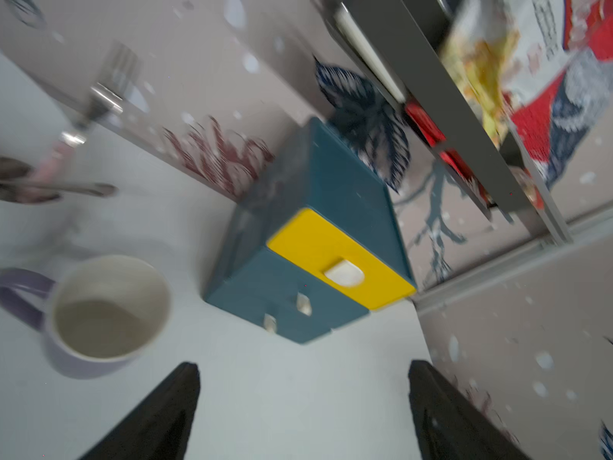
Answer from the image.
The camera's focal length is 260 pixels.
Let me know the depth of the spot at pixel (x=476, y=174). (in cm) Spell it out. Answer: thirty-four centimetres
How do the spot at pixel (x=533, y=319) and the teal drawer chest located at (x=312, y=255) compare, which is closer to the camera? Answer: the teal drawer chest located at (x=312, y=255)
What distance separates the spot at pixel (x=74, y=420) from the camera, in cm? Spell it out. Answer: twenty-three centimetres
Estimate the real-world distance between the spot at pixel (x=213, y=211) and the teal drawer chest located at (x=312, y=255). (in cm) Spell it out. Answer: twenty-six centimetres
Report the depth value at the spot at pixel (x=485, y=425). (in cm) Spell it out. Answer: seven centimetres
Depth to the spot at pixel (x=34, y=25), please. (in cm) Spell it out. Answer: thirty-three centimetres
